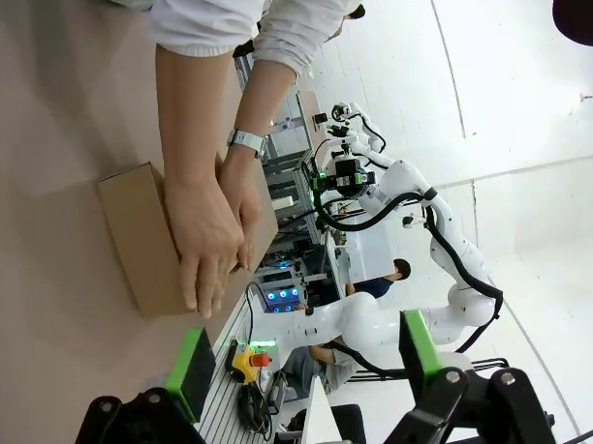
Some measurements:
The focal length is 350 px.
- How much distance separates the camera from the spot at pixel column 546, row 407 (meters)? Use a full sentence.
- The estimated depth of the spot at pixel column 546, row 407 from the camera is 2.06 m.
- How much distance separates the camera from the spot at pixel column 182, row 191 (meters)? Use a full sentence.
- The estimated depth of the spot at pixel column 182, row 191 from the camera is 0.35 m.
- How much distance separates the camera from the spot at pixel column 286, row 225 (meters)? Use a full sentence.
- The estimated depth of the spot at pixel column 286, row 225 from the camera is 2.70 m.
- How much distance separates the camera from the spot at pixel column 153, row 329 (meters)? Use a full sentence.
- The estimated depth of the spot at pixel column 153, row 329 from the camera is 0.42 m.
- How much distance separates the camera from the spot at pixel column 452, row 23 (meters)? Use a full sentence.
- The estimated depth of the spot at pixel column 452, row 23 from the camera is 3.39 m.
